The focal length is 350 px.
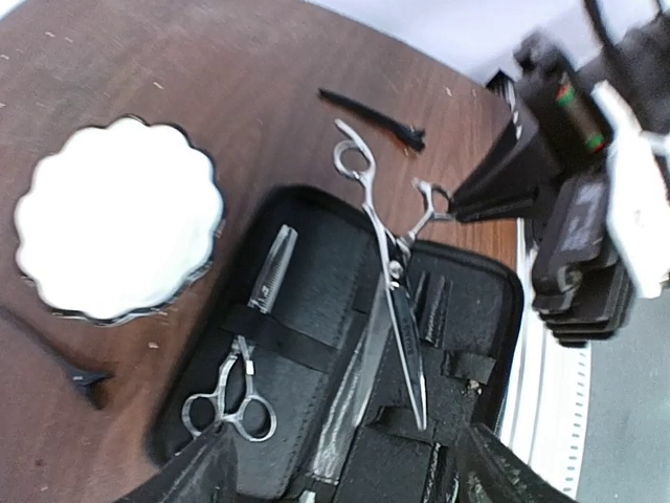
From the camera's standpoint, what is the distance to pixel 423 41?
43.4cm

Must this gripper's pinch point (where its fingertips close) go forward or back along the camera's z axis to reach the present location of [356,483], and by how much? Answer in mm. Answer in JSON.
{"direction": "forward", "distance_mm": 99}

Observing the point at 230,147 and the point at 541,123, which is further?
the point at 230,147

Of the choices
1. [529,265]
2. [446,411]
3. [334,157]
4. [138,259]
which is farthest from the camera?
[529,265]

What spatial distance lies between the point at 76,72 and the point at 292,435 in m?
0.371

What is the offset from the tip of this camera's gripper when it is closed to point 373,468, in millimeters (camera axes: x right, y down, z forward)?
(17, 78, 103)

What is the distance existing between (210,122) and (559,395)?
1.346 ft

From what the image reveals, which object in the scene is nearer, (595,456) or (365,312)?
(365,312)

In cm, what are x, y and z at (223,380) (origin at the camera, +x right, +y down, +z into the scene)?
(-7.2, 7.1, 19.4)

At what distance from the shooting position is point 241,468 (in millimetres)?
182

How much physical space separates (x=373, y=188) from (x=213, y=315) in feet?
0.553

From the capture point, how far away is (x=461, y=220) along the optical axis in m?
0.188

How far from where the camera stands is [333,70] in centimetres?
33.8

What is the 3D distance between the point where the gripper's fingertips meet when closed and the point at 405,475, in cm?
13.3

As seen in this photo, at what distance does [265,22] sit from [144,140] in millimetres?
246

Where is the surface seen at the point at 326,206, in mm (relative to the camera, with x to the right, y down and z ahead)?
(-14, -41, 263)

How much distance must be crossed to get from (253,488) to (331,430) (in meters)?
0.062

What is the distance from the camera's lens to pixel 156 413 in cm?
17.9

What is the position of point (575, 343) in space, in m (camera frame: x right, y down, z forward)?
(0.070, 0.025, 0.089)

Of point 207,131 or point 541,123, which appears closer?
point 541,123

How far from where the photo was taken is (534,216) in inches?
6.24

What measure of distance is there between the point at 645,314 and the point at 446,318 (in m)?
0.417

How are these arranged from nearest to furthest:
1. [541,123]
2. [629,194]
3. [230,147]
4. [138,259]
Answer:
1. [629,194]
2. [541,123]
3. [138,259]
4. [230,147]

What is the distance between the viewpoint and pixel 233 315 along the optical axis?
0.208 meters

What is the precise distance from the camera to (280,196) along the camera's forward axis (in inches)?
9.99

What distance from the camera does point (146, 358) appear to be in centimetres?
19.3

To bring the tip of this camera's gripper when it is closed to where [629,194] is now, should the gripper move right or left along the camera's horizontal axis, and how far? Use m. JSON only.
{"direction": "right", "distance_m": 0.078}
